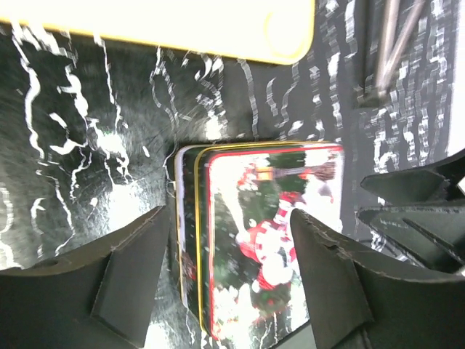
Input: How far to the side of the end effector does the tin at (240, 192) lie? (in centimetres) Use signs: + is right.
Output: 0.7
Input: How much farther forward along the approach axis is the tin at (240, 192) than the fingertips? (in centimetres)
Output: 6.0
